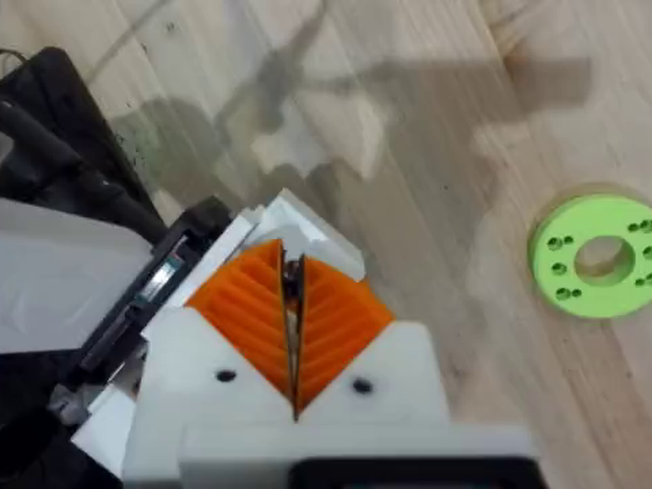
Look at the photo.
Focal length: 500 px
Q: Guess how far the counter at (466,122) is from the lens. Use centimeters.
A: 35.8
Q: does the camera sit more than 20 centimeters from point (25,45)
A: yes
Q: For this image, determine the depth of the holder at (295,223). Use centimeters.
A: 21.9
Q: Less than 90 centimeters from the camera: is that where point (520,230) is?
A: yes
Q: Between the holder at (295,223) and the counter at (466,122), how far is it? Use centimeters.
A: 19.5
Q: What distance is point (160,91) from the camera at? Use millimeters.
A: 380
